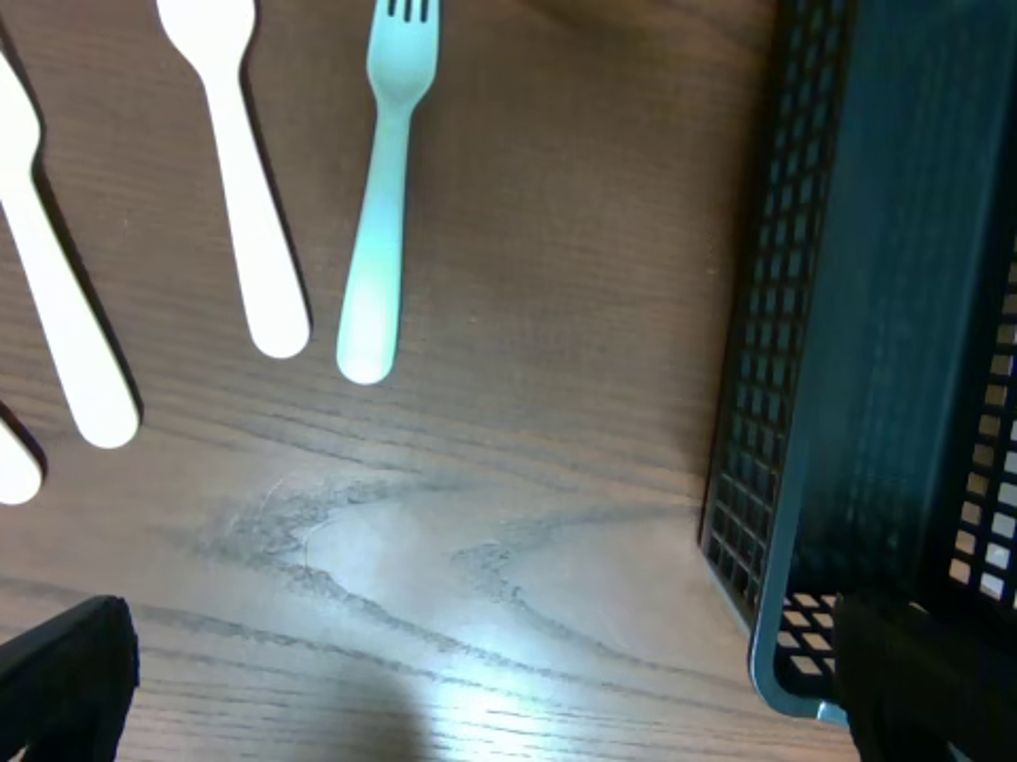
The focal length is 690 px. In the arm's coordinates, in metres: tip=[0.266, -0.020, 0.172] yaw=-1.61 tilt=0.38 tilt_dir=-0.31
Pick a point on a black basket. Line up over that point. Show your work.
Black basket: pixel (946, 473)
Going straight down, the gripper lands at: (454, 425)
Gap right in the image: about 0.211 m
Gap up in the image: about -0.020 m
Image right, in the arm's axes = (cos(yaw), sin(yaw)) = (cos(-1.61), sin(-1.61)) = (-0.039, -0.999)
Image up, in the arm's axes = (-sin(yaw), cos(yaw)) = (0.999, -0.039)
Move = gap right * image right + gap up * image up = 0.211 * (-0.039, -0.999) + (-0.020) * (0.999, -0.039) = (-0.028, -0.210) m
Target = tip + move = (0.266, -0.020) + (-0.028, -0.210) = (0.238, -0.230) m
Distance to move = sqrt((-0.028)^2 + (-0.210)^2) = 0.212 m
Lined up before the move (within 0.02 m)? 0.212 >= 0.02, so no
